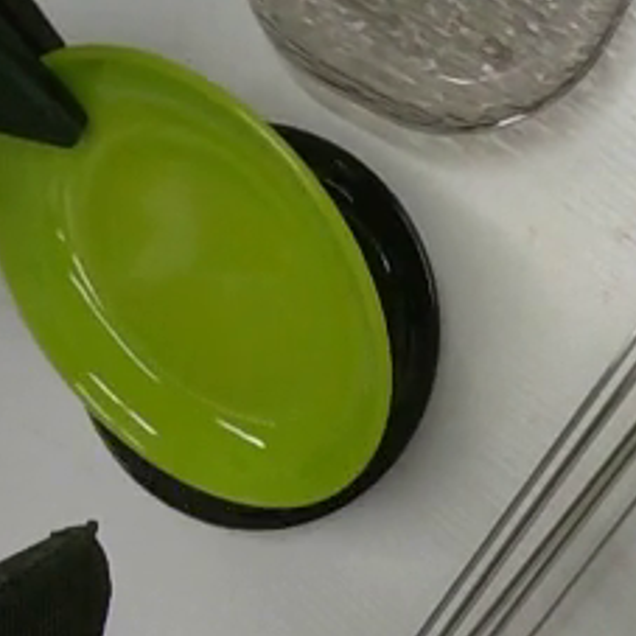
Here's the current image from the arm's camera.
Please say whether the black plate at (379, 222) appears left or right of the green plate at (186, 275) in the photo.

Right.

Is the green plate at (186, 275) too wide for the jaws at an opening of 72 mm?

Yes.

